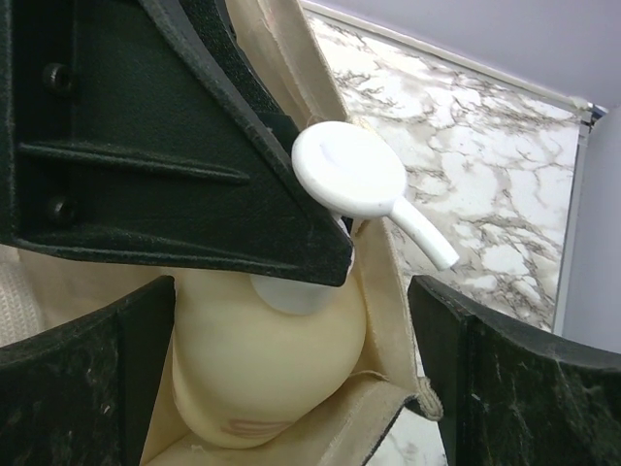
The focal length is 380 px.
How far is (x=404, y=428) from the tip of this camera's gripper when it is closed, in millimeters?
318

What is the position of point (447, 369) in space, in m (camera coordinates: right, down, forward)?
(0.040, 0.040, 0.113)

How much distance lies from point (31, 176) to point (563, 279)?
54.6 centimetres

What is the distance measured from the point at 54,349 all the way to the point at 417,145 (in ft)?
1.65

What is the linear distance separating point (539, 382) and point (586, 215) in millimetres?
553

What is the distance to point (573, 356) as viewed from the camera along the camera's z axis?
0.07m

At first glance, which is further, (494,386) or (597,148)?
(597,148)

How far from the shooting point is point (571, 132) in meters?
0.55

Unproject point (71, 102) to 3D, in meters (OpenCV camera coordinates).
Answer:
(-0.055, -0.030, 0.086)

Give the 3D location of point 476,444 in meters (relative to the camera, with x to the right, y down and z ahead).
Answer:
(0.041, 0.052, 0.095)

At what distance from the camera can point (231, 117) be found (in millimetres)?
86

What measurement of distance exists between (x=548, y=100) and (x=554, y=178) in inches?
5.52

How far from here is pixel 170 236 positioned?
0.315 ft

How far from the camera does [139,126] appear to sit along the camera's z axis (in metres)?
0.09

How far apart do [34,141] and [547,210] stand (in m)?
0.56

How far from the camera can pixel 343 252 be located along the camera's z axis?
96 millimetres

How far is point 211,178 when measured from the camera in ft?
0.29

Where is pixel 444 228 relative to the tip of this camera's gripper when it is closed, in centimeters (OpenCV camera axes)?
(17.2, -2.6, 32.6)

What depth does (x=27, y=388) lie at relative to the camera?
0.224 feet

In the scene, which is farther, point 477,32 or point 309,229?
point 477,32

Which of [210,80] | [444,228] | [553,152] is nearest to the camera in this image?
[210,80]

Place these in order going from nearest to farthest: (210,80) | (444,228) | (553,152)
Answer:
1. (210,80)
2. (444,228)
3. (553,152)

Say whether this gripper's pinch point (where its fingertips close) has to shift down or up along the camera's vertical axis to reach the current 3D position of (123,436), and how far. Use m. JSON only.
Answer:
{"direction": "down", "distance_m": 0.037}

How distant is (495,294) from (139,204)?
44.8cm

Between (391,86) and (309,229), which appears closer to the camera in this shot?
(309,229)

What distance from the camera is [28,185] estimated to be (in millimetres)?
83

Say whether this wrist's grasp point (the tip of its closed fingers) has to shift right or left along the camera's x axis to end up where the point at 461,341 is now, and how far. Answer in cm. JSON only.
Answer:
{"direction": "right", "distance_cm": 4.7}
